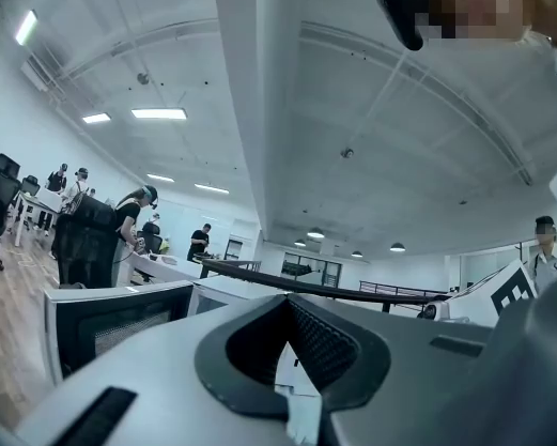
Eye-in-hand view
<question>Now determine: the surface at (272, 91) or the surface at (325, 96), which is farther from the camera?</question>
<answer>The surface at (325, 96)</answer>
<question>In terms of distance from the camera, by what margin does the surface at (361, 177) exceed the surface at (168, 277), in centimetres?</question>
<answer>~181 centimetres</answer>
<question>How far back from the lens is the surface at (229, 124), in centimetres?</question>
<answer>~298 centimetres</answer>
